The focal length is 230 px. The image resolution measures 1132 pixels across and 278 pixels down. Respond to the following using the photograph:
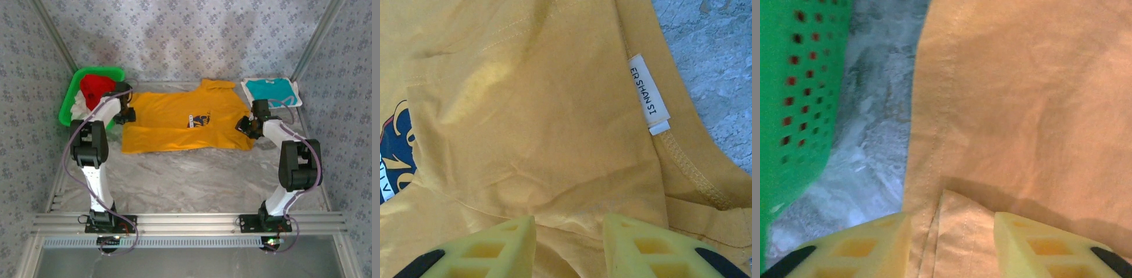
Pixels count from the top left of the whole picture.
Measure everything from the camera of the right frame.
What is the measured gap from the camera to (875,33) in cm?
13.1

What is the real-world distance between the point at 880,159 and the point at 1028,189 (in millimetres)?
92

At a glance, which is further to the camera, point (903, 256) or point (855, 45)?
point (855, 45)

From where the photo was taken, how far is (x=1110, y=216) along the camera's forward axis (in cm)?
13.6

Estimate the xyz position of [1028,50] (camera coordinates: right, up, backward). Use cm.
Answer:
(4.5, 5.0, -12.7)

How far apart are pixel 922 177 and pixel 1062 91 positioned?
96 mm

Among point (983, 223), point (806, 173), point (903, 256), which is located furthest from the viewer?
point (983, 223)

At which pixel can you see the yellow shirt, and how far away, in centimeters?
(1021,98), 13.1 centimeters

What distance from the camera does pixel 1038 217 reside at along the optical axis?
140 mm

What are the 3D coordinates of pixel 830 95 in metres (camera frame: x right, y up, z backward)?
(-0.065, 0.024, -0.125)

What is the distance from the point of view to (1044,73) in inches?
5.03

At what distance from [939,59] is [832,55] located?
0.06 m

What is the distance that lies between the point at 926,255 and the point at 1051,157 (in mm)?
101

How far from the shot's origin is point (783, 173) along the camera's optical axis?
9.6cm

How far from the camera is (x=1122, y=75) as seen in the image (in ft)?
0.41

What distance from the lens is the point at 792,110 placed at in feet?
0.30

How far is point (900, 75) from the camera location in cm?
13.3
